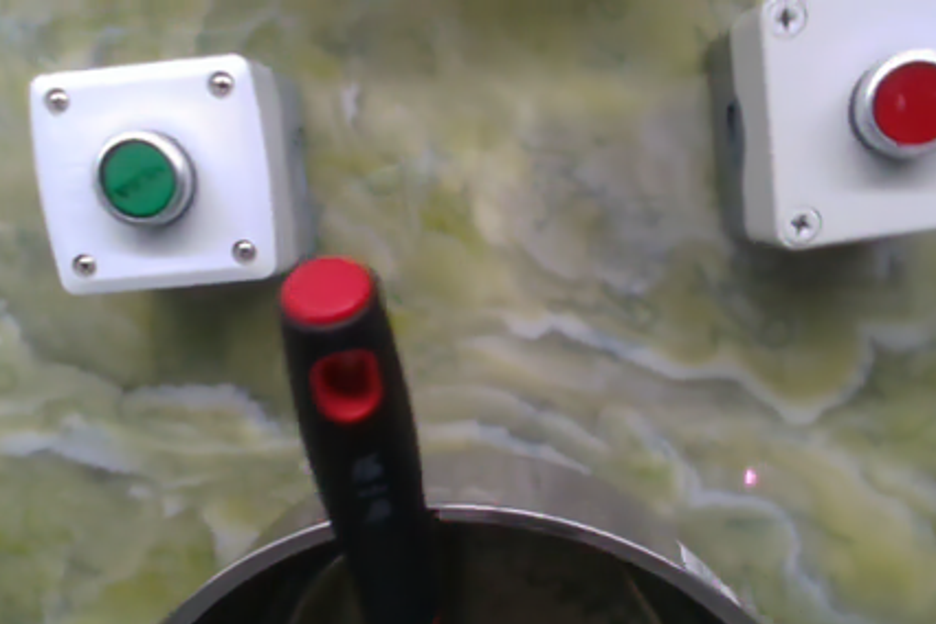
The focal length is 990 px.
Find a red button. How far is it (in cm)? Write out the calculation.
Location: (919, 91)
Endpoints: (917, 62), (917, 146)
Span in pixels = 146 - 62 = 84 px
Physical span ~ 2.3 cm
Distance = focal length * physical span / span in pixels = 990 * 2.3 / 84 = 27.1 cm
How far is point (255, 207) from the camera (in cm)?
31.6
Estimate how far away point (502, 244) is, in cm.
38.6
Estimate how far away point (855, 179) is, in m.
0.29
